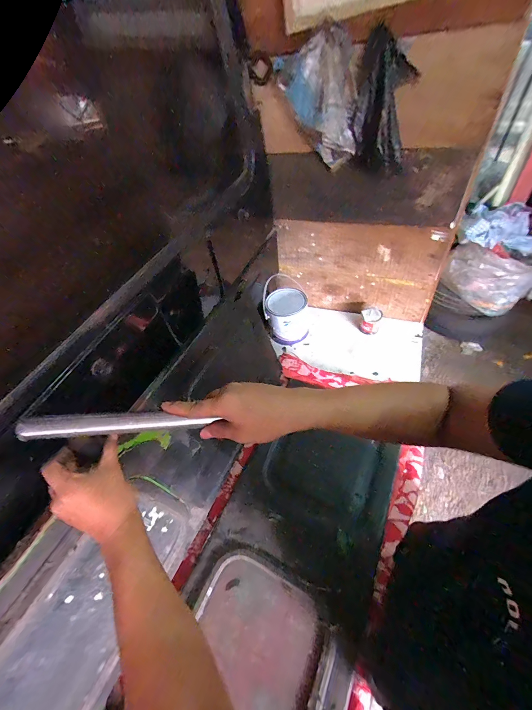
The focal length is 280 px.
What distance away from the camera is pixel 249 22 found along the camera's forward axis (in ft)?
2.048

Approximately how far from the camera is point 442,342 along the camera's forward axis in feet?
5.442

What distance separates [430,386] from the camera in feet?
1.200

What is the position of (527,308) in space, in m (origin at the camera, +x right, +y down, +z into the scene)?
(1.367, -0.244, 1.472)

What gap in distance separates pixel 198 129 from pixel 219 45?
7.84 inches

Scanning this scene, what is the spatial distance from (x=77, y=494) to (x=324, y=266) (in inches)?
36.02

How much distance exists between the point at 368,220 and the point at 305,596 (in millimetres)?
964

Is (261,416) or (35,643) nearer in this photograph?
(261,416)

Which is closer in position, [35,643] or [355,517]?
[35,643]

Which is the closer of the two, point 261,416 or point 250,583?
point 261,416

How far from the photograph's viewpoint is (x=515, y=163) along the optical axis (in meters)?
1.519

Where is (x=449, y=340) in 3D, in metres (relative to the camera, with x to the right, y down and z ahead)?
(1.070, -0.083, 1.646)

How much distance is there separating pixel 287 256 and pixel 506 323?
133.4 centimetres

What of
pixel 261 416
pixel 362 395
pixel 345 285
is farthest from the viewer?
pixel 345 285

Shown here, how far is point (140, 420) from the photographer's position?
339 mm

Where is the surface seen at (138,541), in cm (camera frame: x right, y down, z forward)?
(-14.5, 21.2, 32.1)

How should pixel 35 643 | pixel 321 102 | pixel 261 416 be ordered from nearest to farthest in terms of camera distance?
pixel 261 416 → pixel 35 643 → pixel 321 102

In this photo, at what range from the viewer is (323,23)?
1.715ft

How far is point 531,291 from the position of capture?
137.2 cm

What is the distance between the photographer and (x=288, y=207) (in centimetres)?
91.0

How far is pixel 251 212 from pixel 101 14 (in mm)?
507

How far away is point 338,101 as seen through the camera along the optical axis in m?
0.615

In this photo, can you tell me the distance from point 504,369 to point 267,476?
1.623m
